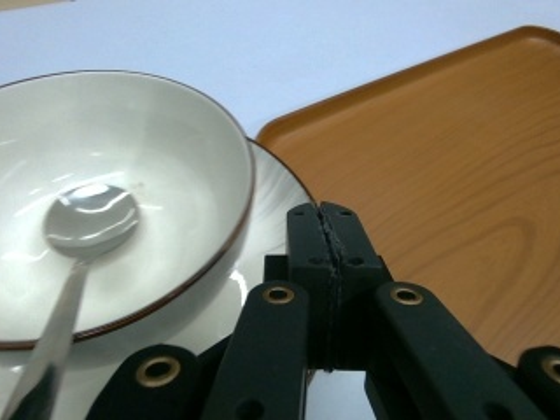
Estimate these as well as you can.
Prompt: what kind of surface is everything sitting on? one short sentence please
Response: everything is sitting on a plain, pale surface.

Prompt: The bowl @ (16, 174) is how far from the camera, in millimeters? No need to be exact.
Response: 150 millimetres

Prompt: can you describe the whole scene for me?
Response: a white bowl with a dark rim sits on a matching plate on the left, with a metal spoon resting in it. to the right there's a brown wood-grain tray, all on a pale surface. a black two-fingered gripper reaches in from the bottom of the view.

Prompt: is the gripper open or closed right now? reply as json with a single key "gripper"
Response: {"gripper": "closed"}

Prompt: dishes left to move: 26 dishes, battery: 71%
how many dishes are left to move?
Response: there are 26 dishes left to move.

